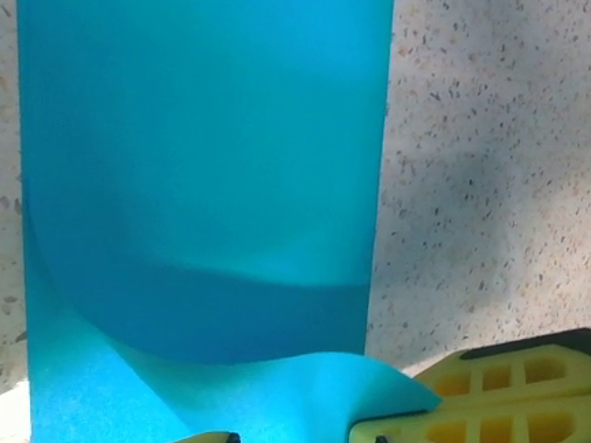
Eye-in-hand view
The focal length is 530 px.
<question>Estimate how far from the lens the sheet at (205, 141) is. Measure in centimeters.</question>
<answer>Approximately 12.2 centimeters.</answer>
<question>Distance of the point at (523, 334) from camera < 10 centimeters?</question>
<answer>no</answer>
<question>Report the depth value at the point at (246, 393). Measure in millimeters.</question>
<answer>Approximately 130 millimeters.</answer>
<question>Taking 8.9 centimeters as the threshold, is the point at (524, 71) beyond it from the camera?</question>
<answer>yes</answer>
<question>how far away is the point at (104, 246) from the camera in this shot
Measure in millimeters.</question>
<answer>Looks like 111 millimeters.</answer>
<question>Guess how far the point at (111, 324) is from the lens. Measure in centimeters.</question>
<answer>Somewhere near 11.4 centimeters.</answer>
